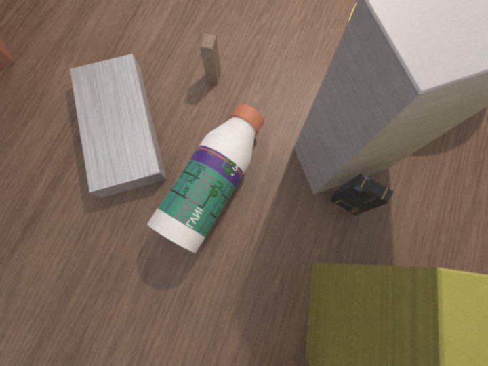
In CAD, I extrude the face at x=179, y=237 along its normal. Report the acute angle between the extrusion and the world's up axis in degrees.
26
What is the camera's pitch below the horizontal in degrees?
75
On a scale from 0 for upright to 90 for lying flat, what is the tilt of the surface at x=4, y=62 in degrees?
0
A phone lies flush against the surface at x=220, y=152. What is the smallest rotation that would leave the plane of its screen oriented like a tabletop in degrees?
5
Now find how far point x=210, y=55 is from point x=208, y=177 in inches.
5
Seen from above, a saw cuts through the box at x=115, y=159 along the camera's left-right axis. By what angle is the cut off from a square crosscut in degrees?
16
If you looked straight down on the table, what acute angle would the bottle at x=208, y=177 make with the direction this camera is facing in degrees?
31
